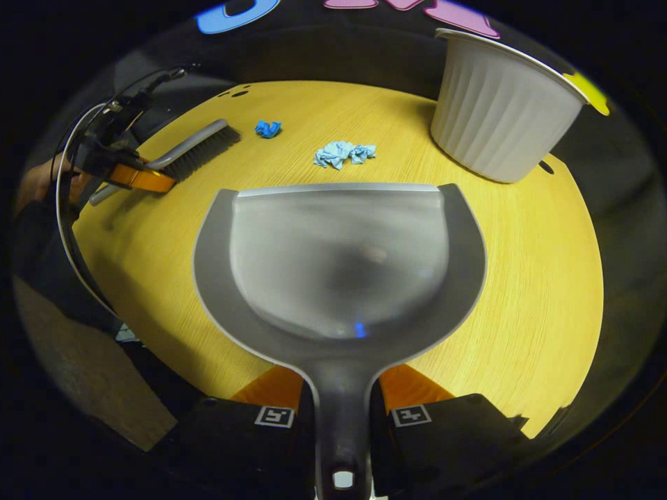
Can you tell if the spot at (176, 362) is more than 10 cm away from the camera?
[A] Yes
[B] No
[A] Yes
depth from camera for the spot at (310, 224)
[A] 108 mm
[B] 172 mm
[B] 172 mm
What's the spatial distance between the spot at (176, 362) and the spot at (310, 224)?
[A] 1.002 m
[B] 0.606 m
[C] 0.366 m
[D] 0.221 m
[D] 0.221 m
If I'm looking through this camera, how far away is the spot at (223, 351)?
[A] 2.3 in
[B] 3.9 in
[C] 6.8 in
[C] 6.8 in
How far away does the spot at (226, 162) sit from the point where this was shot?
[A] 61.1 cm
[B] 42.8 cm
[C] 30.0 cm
[C] 30.0 cm
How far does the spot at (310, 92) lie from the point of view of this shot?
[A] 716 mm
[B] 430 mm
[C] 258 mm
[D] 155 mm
[B] 430 mm
